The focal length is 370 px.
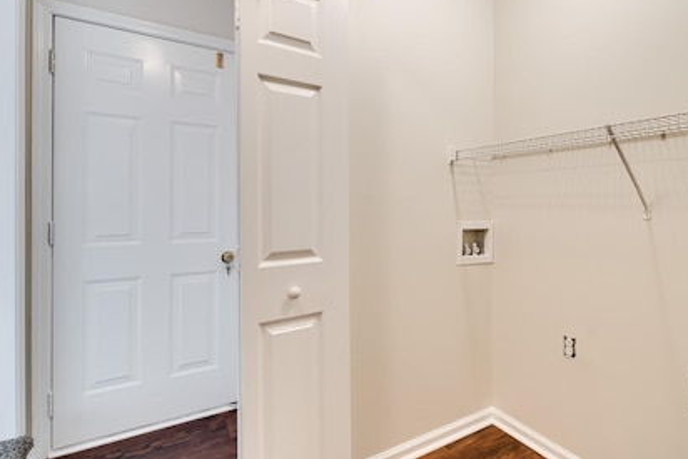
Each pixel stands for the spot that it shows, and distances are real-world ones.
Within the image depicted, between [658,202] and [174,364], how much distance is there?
2.49 metres

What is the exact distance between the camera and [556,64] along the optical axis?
1551 millimetres

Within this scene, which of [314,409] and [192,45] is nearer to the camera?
[314,409]

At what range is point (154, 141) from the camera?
2112mm

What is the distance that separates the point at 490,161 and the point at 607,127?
2.21 feet

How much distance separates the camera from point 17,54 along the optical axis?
5.74ft

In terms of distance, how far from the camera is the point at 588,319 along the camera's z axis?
1495 mm

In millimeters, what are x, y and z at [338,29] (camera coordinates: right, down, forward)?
(-5, -751, 1323)

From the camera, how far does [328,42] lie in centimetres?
131

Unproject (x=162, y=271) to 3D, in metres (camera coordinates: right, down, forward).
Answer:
(-0.93, 0.21, 2.20)

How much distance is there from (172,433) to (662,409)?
90.7 inches

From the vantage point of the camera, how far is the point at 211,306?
2320 mm

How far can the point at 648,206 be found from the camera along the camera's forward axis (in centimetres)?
124

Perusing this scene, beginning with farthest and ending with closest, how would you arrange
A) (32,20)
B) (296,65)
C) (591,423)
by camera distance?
1. (32,20)
2. (591,423)
3. (296,65)

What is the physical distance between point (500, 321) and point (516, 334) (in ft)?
0.38

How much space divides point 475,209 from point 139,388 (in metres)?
2.01

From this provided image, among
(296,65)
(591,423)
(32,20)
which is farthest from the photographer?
(32,20)

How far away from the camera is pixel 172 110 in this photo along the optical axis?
2.13 m

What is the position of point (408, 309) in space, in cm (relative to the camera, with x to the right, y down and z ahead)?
(34, 38, 179)

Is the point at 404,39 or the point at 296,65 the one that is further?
the point at 404,39

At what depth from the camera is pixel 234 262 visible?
2305 millimetres

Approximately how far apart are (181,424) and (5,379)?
2.63 feet
